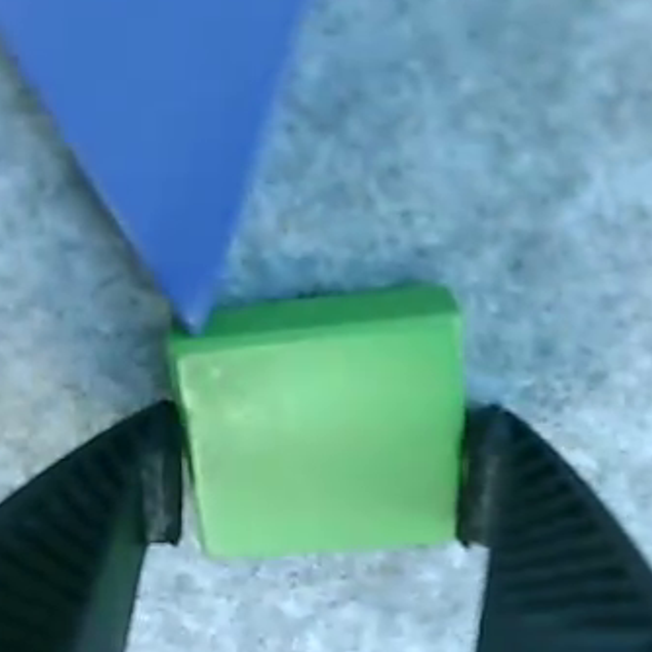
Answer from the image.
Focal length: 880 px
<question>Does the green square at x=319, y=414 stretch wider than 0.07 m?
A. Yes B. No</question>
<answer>B.</answer>
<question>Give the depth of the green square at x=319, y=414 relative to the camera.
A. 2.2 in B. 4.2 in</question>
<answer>B.</answer>
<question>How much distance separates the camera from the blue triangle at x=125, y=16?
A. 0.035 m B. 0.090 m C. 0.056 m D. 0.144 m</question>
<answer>B.</answer>
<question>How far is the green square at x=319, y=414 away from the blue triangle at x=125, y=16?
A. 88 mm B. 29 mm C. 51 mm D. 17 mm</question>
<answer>C.</answer>
